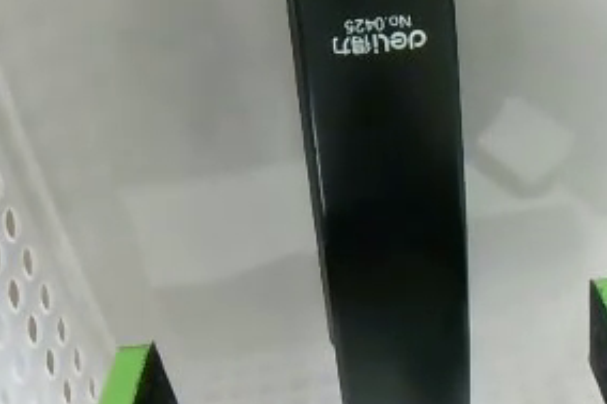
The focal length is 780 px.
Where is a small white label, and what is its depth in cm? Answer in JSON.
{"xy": [533, 154], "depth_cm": 19.1}
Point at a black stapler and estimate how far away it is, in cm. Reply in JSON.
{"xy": [377, 225], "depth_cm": 13.9}
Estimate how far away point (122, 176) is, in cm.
18.4
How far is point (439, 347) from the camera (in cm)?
15.0
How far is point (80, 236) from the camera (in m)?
0.191
